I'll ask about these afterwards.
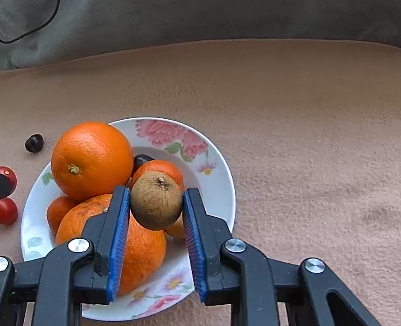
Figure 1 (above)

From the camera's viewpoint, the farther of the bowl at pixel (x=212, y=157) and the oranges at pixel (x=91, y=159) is the bowl.
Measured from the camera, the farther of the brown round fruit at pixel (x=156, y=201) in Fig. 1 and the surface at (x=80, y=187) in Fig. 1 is the surface at (x=80, y=187) in Fig. 1.
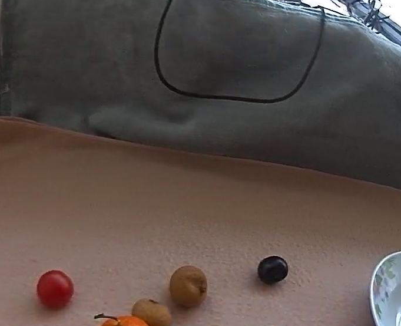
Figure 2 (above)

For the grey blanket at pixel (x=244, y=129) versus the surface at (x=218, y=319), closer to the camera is the surface at (x=218, y=319).
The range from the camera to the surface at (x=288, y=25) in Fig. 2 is 35 centimetres.
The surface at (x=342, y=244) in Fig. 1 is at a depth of 18 centimetres.
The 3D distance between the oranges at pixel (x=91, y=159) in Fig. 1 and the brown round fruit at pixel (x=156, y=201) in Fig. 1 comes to 8 centimetres.
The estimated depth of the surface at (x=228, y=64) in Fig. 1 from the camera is 30 centimetres.
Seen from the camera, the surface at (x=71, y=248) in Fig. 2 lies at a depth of 27 centimetres.
